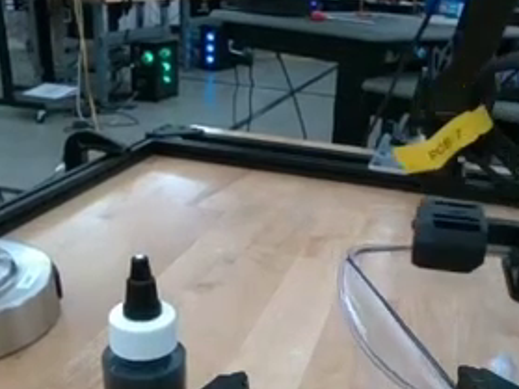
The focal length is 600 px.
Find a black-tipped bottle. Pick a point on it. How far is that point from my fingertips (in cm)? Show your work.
Where the fingertips would meet: pixel (347, 386), depth ~ 11.0 cm
Black-tipped bottle: pixel (144, 360), depth ~ 23.8 cm
Ahead = object depth - fingertip depth = 23.8 - 11.0 = 12.8 cm
Right of the fingertips ~ -6.8 cm
Down from the fingertips ~ 1.2 cm
Straight-line distance = sqrt(ahead**2 + right**2 + down**2) = sqrt(12.8**2 + (-6.8)**2 + 1.2**2) = 14.5 cm
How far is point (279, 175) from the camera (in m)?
0.718
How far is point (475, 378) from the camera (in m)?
0.098
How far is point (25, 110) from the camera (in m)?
3.684
